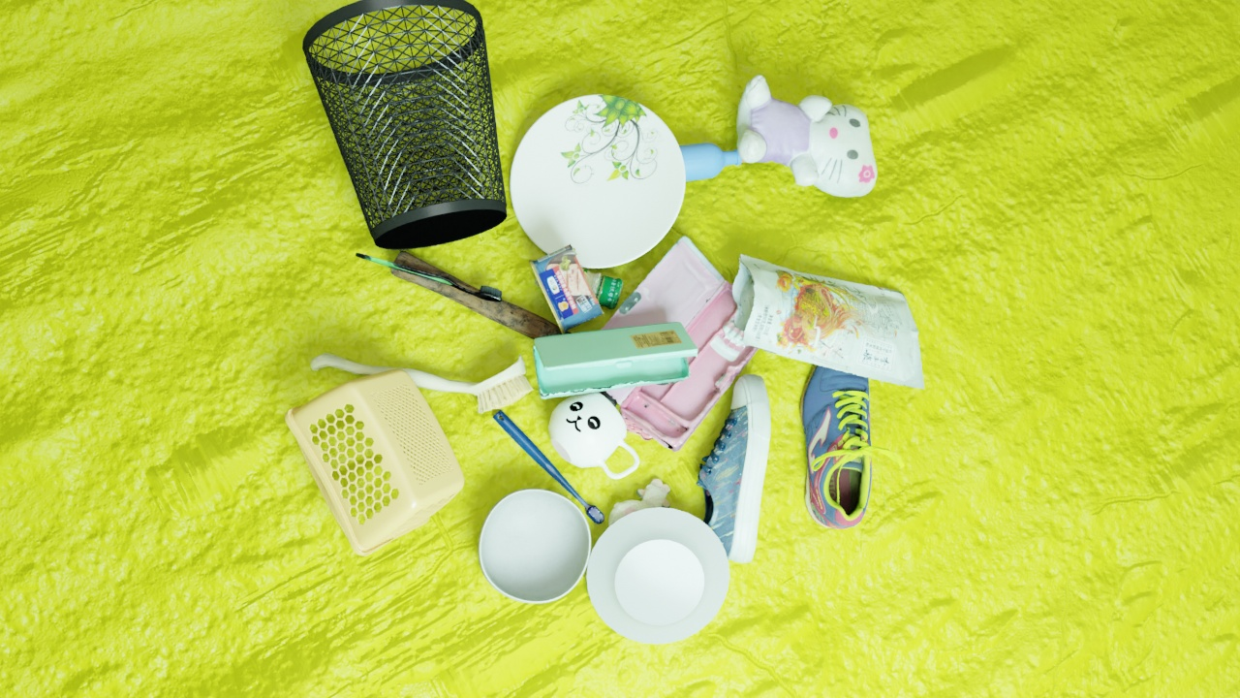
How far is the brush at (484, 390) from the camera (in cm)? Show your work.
Edges: (311, 367), (525, 370)
Real span across the view ≈ 26.3 cm
Span in the image = √((525 − 311)² + (370 − 367)²) = 214 px
Focal length ≈ 890 px
Depth = focal length × real span ÷ span in the image = 890 × 26.3 ÷ 214 = 109.4 cm
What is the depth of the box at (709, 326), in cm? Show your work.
Edges: (728, 281), (622, 414)
Real span across the view ≈ 21.7 cm
Span in the image = √((728 − 622)² + (414 − 281)²) = 170 px
Depth = focal length × real span ÷ span in the image = 890 × 21.7 ÷ 170 = 113.6 cm
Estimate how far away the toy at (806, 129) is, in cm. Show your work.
Edges: (736, 117), (876, 163)
Real span across the view ≈ 19.7 cm
Span in the image = √((876 − 736)² + (163 − 117)²) = 147 px
Depth = focal length × real span ÷ span in the image = 890 × 19.7 ÷ 147 = 119.3 cm
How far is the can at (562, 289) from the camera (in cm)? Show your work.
Edges: (549, 253), (582, 323)
Real span across the view ≈ 9.4 cm
Span in the image = √((582 − 549)² + (323 − 253)²) = 77 px
Depth = focal length × real span ÷ span in the image = 890 × 9.4 ÷ 77 = 108.6 cm
